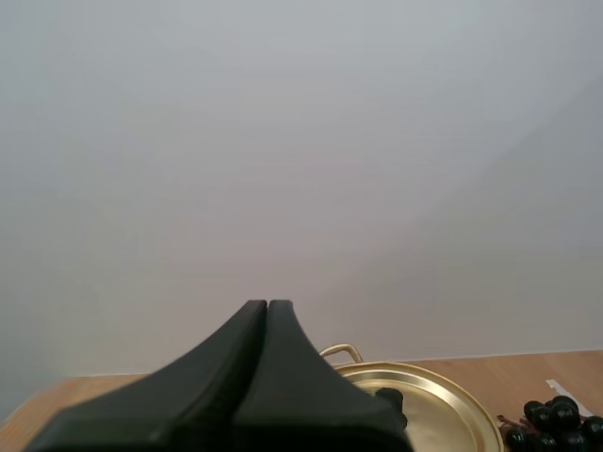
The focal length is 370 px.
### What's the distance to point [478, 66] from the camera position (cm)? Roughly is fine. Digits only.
43

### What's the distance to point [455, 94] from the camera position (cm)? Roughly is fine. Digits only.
44

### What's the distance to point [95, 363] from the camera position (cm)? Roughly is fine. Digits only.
51

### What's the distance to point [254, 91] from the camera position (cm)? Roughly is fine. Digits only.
43

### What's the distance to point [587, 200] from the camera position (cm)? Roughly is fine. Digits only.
47

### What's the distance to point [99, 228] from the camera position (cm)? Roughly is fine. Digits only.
47

